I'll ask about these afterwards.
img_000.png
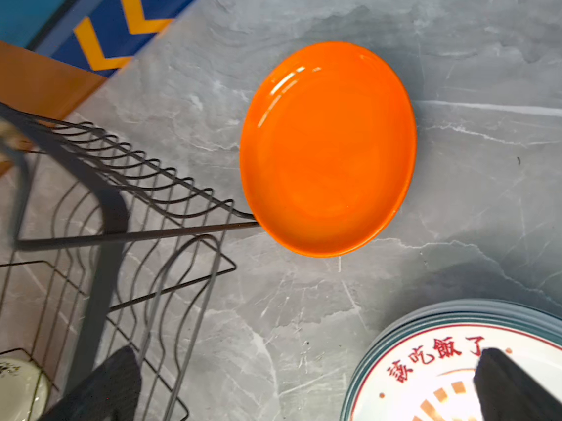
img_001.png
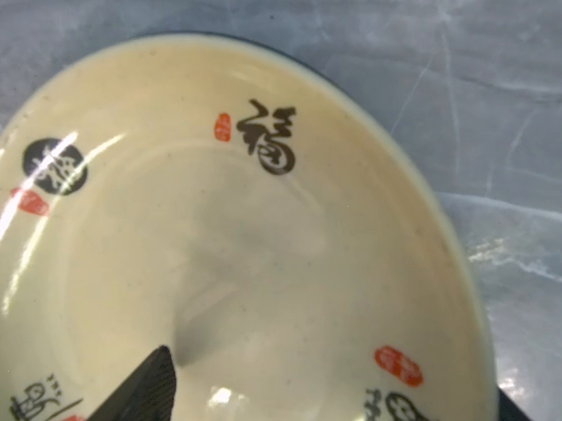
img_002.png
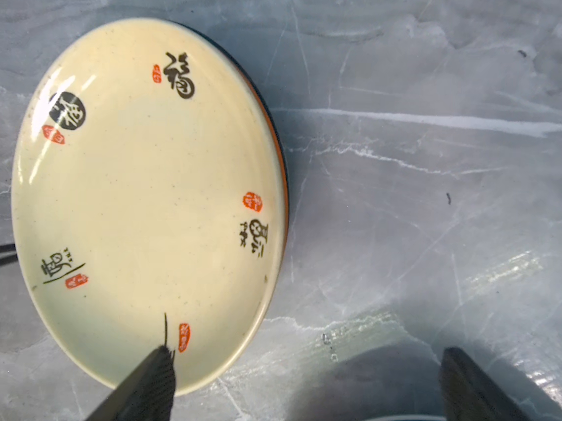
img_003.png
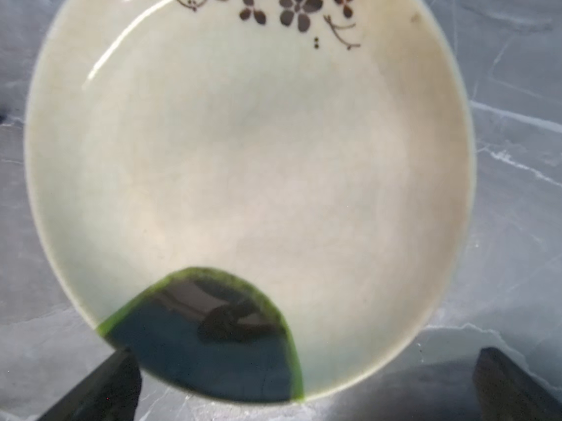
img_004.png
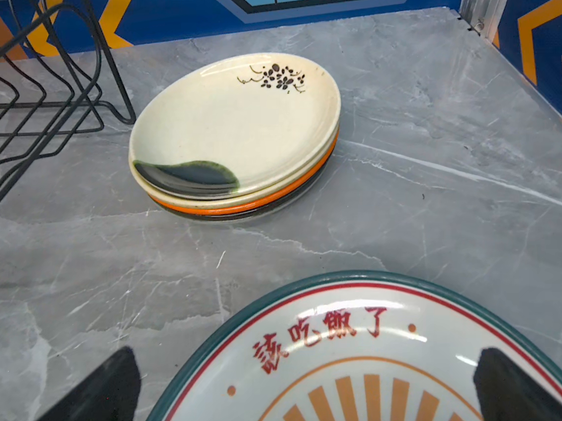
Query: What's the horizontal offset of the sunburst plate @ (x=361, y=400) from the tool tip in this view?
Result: right 2.2 cm
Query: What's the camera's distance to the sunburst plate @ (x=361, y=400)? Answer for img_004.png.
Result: about 13.6 cm
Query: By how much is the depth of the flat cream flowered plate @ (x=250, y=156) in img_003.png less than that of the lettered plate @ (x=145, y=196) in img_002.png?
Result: 3.1 cm
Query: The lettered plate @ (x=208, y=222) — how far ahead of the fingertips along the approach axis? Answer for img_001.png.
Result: about 2.3 cm
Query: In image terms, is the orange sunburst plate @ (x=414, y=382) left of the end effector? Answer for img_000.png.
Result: no
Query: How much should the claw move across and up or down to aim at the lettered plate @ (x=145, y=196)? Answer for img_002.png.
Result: left 8.0 cm / up 0.5 cm
